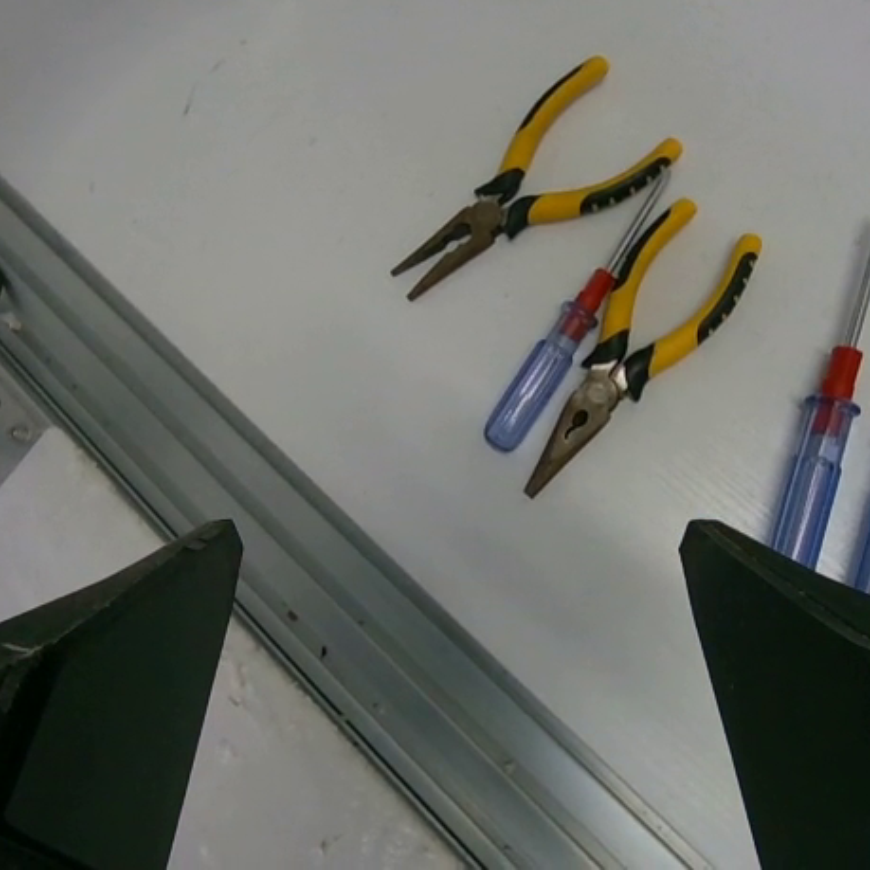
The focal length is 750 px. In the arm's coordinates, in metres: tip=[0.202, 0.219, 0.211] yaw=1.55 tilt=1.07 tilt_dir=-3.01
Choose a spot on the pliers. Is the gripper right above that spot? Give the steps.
Pliers: pixel (489, 217)
Where the gripper would land: (585, 560)
Offset right in the image ≈ -0.042 m
Offset up in the image ≈ 0.178 m
Image right, in the arm's axes = (cos(yaw), sin(yaw)) = (cos(1.55), sin(1.55)) = (0.021, 1.000)
Image up, in the arm's axes = (-sin(yaw), cos(yaw)) = (-1.000, 0.021)
Move = offset right · image right + offset up · image up = -0.042 · (0.021, 1.000) + 0.178 · (-1.000, 0.021) = (-0.179, -0.038) m
New position = tip + move = (0.202, 0.219) + (-0.179, -0.038) = (0.023, 0.181) m
Length of the move = √((-0.179)² + (-0.038)²) = 0.183 m
Lined up (within 0.02 m)? 0.183 ≥ 0.02, so no
